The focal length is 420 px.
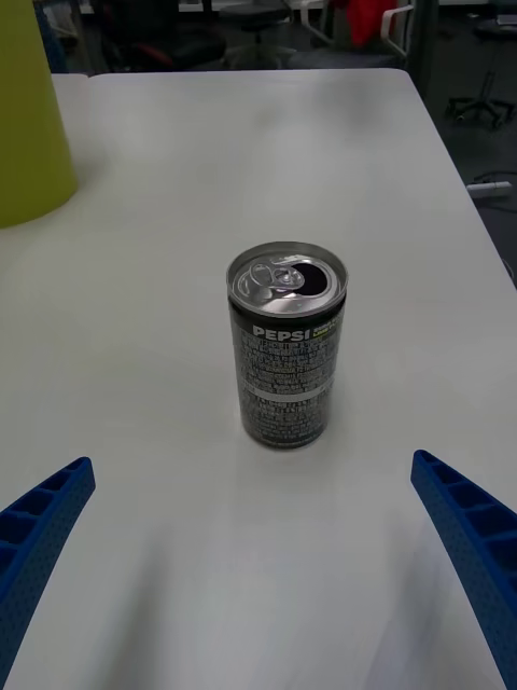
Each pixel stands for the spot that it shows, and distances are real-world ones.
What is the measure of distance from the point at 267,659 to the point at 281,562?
38mm

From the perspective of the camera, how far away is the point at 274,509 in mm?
218

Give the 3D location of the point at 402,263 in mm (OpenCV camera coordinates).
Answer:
(124, -72, 360)

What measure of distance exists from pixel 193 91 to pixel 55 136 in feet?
1.245

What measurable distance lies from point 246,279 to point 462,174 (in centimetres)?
257.4

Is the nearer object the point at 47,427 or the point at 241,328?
the point at 241,328

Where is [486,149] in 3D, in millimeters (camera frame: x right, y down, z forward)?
(1358, -1174, 2486)

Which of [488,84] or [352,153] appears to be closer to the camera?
[352,153]

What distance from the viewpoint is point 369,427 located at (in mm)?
249

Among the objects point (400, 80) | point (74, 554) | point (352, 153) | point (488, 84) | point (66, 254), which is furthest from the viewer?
point (488, 84)

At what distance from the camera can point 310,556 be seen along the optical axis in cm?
20.1

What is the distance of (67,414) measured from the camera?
266mm

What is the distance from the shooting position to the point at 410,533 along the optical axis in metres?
0.206

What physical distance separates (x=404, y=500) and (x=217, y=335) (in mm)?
164

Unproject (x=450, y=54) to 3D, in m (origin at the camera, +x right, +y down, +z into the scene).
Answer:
(1.739, -2.631, 3.767)

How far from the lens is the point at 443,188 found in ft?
1.479

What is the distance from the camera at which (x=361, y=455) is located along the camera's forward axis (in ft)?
0.778

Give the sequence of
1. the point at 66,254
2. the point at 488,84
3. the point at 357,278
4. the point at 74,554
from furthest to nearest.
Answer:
the point at 488,84
the point at 66,254
the point at 357,278
the point at 74,554

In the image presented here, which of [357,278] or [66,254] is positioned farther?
[66,254]

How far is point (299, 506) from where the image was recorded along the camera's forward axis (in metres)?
0.218

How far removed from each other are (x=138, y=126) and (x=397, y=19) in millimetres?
2193

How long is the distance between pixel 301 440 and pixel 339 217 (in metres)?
0.262

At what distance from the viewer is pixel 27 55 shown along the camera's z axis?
1.207ft
